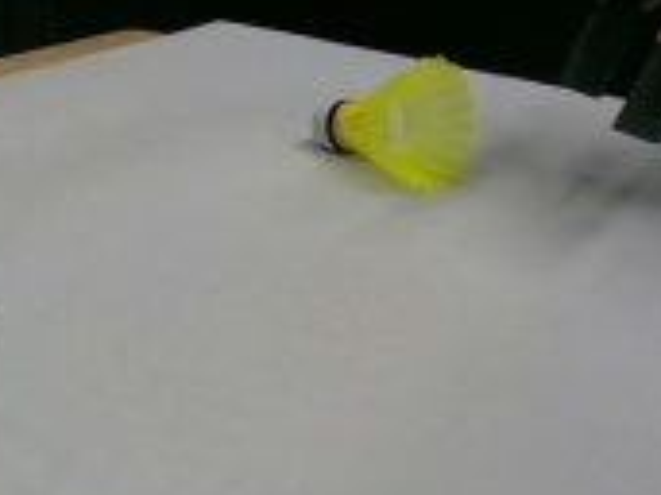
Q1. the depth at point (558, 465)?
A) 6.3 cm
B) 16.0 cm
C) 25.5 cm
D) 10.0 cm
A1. C

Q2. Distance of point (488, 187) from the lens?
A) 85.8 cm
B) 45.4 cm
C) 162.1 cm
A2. B

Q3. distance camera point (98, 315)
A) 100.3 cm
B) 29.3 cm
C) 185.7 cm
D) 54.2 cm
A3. B

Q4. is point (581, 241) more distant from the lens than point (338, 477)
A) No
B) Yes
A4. B

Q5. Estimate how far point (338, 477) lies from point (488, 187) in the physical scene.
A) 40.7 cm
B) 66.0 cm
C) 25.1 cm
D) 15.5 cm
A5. C

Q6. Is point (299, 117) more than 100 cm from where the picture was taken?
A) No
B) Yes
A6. A

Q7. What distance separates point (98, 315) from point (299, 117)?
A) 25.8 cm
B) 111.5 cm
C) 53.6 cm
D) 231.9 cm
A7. A

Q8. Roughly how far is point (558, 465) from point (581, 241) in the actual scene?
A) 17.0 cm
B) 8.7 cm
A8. A

